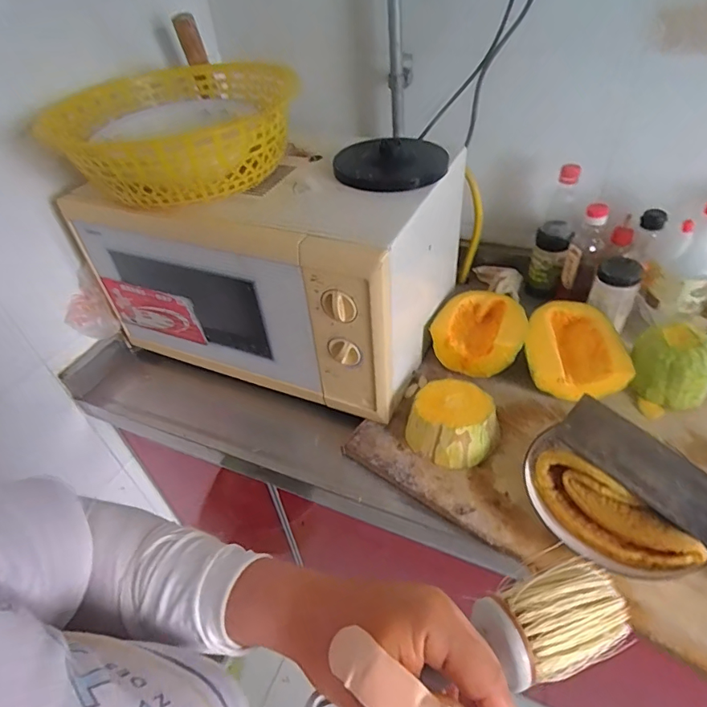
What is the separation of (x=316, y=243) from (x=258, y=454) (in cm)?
32.6

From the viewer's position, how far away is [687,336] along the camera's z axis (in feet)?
2.13

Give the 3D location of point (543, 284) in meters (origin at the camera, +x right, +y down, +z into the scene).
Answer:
(0.355, -0.128, 0.881)

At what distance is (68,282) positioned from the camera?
73.4 centimetres

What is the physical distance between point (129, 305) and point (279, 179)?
31.7 centimetres

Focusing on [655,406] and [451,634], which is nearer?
[451,634]

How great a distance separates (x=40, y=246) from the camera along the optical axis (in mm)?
698

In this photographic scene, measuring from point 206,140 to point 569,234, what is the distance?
614 mm

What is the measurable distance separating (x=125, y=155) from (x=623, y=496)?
2.146 feet

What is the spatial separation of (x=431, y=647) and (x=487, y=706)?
0.118 feet

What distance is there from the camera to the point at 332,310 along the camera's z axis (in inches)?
22.47

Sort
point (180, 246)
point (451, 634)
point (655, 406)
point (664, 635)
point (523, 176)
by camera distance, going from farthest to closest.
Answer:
point (523, 176)
point (655, 406)
point (180, 246)
point (664, 635)
point (451, 634)

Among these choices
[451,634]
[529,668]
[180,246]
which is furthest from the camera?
[180,246]

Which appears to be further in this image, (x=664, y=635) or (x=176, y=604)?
(x=664, y=635)

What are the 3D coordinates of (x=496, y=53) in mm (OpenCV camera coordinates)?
(207, -433, 682)

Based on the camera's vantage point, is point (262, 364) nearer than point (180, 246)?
No

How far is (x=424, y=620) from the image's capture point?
24.8cm

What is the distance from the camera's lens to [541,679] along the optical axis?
284 mm

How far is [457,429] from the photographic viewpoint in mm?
596

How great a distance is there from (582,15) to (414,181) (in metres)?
0.34

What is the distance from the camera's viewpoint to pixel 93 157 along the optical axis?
1.684 feet

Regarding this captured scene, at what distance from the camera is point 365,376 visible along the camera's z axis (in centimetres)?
63.1

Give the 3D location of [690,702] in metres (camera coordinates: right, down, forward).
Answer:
(0.644, 0.668, 0.903)
